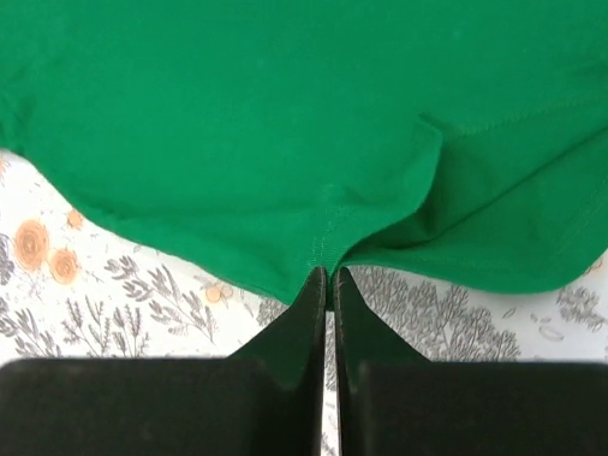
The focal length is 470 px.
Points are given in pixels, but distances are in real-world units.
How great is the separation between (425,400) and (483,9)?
25.4cm

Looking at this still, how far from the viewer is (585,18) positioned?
0.703ft

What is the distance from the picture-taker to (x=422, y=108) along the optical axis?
24.8 cm

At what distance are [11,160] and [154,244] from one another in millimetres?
176

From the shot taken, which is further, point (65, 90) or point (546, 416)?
point (65, 90)

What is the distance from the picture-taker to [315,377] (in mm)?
68

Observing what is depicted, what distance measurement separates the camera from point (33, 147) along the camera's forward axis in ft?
1.260

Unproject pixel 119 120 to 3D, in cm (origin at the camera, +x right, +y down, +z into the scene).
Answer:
(-13.2, -7.7, 34.6)

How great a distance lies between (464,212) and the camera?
0.234 m

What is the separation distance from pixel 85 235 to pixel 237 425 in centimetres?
36.3

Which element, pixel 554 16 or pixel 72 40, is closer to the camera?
pixel 554 16

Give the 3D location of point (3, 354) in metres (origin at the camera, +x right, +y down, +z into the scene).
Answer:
(-0.244, 0.102, 0.399)

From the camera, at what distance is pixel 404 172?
0.249 meters

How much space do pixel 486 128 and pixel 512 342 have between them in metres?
0.108

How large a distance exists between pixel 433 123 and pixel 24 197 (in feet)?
1.082

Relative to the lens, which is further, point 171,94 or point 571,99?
point 171,94

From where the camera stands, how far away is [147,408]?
0.033 metres

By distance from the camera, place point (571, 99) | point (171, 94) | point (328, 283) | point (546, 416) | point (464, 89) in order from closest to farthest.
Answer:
point (546, 416) < point (328, 283) < point (571, 99) < point (464, 89) < point (171, 94)

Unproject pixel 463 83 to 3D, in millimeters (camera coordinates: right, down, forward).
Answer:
(83, -75, 239)

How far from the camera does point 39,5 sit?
0.386 meters

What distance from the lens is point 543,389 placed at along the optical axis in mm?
32

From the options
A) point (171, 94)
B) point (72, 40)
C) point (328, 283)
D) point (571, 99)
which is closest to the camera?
point (328, 283)

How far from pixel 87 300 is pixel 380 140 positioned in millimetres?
248
